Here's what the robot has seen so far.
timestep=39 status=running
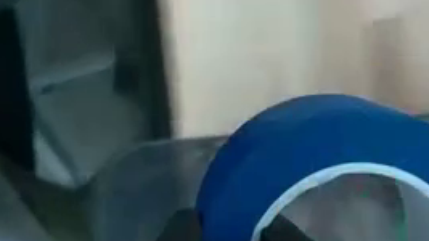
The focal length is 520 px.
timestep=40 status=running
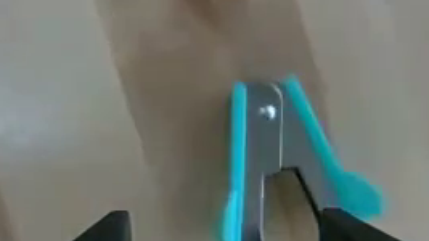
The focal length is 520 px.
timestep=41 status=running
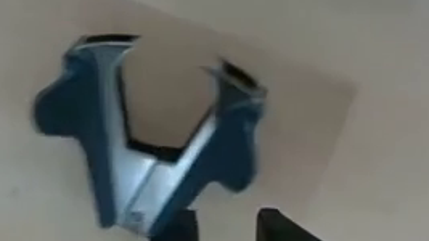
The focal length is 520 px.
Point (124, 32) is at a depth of 141 mm.
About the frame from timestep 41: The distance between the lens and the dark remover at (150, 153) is 135 mm.
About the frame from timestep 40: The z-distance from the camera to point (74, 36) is 158 mm.
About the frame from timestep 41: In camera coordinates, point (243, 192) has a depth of 148 mm.
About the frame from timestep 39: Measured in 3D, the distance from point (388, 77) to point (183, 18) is 102 mm.
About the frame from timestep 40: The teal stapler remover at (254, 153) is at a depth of 157 mm.
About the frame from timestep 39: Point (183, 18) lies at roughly 267 mm from the camera.
